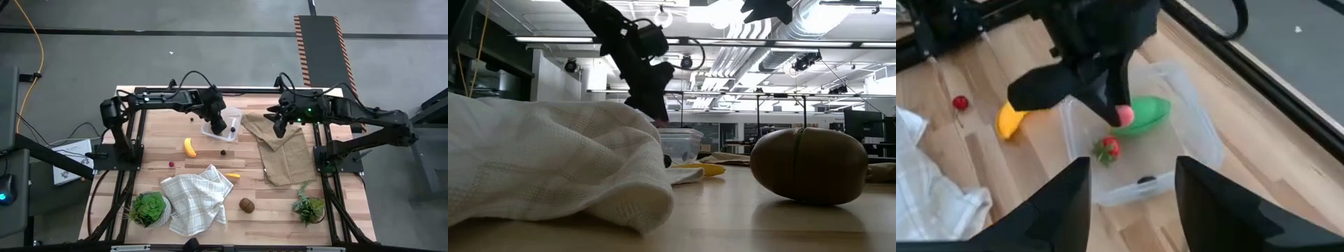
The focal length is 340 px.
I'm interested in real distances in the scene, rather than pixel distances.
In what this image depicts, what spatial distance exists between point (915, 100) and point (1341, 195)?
0.64 metres

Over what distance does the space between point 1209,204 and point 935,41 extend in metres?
0.66

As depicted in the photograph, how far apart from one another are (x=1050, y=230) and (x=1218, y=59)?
20.47 inches

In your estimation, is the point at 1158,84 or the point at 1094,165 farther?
the point at 1158,84

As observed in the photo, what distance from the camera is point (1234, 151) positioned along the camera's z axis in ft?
1.47

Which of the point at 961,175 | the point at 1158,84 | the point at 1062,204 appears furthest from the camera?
the point at 1158,84

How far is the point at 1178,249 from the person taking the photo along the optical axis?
1.279 ft

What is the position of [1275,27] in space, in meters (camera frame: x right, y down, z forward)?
(0.809, -0.518, 1.771)

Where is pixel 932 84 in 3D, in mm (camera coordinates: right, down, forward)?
(-333, -74, 580)

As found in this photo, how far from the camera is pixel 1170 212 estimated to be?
41.4 centimetres

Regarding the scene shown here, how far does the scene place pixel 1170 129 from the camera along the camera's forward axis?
47.6cm

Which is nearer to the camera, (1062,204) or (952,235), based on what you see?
(1062,204)

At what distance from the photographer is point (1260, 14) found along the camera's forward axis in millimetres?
1833

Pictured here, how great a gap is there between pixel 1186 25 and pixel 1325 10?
1.61 m

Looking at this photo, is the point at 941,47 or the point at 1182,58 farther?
the point at 941,47

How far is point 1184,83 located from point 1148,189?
181 millimetres

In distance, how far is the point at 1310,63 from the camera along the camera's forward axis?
5.289 feet

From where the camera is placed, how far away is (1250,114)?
476mm

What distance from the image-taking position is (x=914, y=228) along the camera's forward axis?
0.39 m

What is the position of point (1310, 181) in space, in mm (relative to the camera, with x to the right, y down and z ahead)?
(227, 66, 417)

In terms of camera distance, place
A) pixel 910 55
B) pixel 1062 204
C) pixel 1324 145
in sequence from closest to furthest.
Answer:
1. pixel 1062 204
2. pixel 1324 145
3. pixel 910 55

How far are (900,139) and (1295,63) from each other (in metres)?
1.67

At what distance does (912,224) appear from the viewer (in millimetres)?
390
